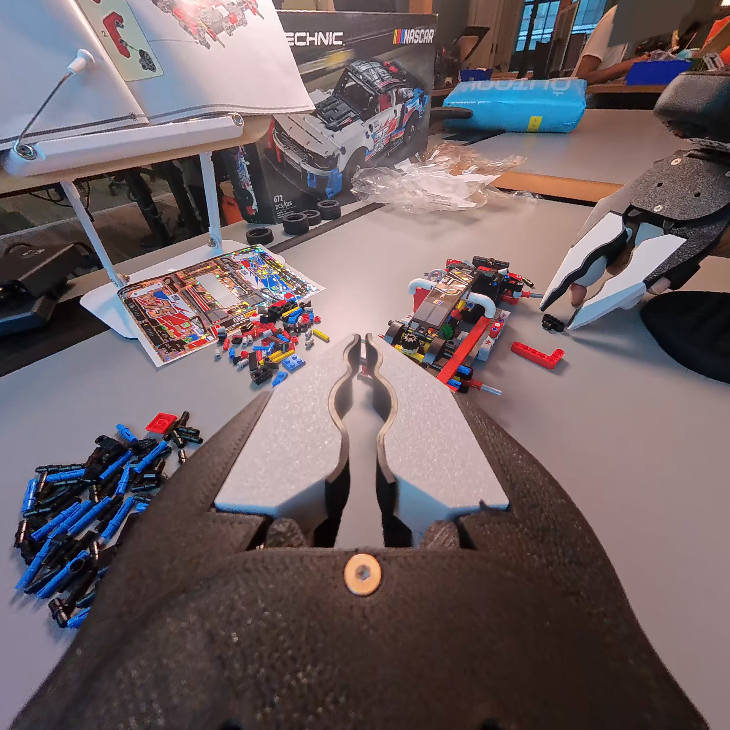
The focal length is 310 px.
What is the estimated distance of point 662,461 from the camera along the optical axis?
0.676 feet

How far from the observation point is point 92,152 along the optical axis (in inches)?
9.98

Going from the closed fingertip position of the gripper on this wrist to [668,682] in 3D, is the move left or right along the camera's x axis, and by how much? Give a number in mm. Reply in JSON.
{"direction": "right", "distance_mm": 42}

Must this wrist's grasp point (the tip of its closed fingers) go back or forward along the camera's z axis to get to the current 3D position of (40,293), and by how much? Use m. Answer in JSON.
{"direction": "forward", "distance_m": 0.206}

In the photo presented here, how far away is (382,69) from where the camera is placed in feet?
1.725

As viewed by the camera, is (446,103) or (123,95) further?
(446,103)

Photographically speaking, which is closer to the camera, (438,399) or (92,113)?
(438,399)

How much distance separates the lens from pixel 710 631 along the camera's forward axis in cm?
14.5

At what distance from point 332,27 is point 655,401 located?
63.6 centimetres

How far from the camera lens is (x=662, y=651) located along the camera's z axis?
14.1 cm

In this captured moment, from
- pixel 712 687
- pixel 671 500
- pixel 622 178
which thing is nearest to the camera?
pixel 712 687

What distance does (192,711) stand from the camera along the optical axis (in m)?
0.038

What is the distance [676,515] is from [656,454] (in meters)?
0.042

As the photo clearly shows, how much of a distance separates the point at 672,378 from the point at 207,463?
1.149ft

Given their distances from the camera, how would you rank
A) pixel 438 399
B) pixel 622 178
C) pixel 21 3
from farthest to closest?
1. pixel 622 178
2. pixel 21 3
3. pixel 438 399

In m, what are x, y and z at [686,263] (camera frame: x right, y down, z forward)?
(0.257, -0.081, 0.245)

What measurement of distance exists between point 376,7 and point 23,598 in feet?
3.775

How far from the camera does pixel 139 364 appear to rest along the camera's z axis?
0.299 metres

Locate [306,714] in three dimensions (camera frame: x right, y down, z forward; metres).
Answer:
(-0.007, 0.043, 0.037)

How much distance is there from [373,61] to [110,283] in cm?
54.2

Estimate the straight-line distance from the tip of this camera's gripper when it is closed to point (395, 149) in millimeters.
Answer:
638

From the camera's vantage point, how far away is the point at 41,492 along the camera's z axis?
0.665ft

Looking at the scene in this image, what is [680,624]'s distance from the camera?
5.79 inches

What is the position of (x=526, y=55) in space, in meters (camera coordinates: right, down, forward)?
(1.877, -3.610, 3.570)

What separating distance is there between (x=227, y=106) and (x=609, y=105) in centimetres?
289.7

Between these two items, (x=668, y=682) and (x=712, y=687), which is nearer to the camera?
(x=668, y=682)

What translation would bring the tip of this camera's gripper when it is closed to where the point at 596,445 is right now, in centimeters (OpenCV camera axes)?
(16.4, 7.2, 6.5)
